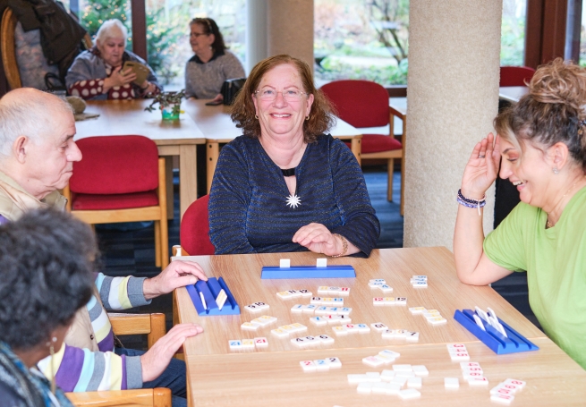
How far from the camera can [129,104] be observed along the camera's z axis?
6.52 meters

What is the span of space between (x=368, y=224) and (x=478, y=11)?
53.7 inches

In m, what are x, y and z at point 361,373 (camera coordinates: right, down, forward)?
(0.16, 0.39, 1.75)

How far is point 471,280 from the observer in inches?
94.0

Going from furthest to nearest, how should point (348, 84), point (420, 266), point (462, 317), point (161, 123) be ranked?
1. point (348, 84)
2. point (161, 123)
3. point (420, 266)
4. point (462, 317)

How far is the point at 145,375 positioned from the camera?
1.96 metres

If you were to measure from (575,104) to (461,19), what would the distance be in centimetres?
170

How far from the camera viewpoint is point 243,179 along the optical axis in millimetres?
2943

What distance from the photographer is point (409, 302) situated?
2213 millimetres

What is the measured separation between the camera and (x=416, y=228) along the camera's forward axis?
13.0 feet

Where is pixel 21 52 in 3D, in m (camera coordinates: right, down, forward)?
(-2.46, -1.37, 6.84)

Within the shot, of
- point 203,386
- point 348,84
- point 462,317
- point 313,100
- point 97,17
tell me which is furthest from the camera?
point 97,17

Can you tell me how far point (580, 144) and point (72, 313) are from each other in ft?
4.68

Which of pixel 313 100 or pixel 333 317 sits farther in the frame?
pixel 313 100

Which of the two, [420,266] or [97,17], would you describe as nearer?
[420,266]

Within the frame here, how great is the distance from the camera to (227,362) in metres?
1.80

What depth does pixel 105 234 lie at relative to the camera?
6.01 metres

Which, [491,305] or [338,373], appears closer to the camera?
[338,373]

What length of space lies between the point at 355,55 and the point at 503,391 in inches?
293

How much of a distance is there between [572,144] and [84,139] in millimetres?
3113

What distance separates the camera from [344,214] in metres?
2.99

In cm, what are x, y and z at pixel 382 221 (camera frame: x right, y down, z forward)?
(75, 15, 632)

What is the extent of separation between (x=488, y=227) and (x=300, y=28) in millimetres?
4443
